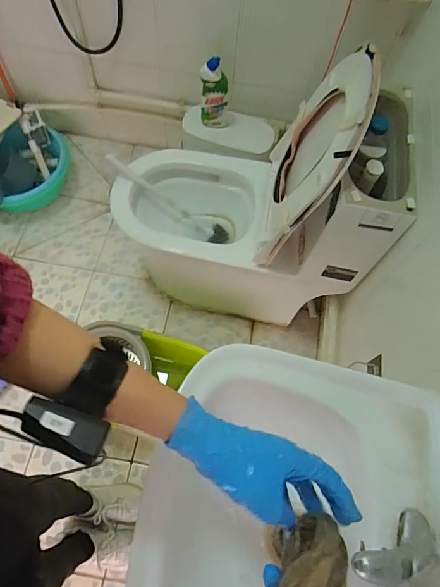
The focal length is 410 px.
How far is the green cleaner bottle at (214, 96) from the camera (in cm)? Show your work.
Opposite edges: (214, 56), (215, 127)
Real span ≈ 22.9 cm
Span in the image = sqrt((215 - 214)^2 + (127 - 56)^2) = 71 px
Distance from the camera = focal length * real span / span in the image = 410 * 22.9 / 71 = 132.2 cm
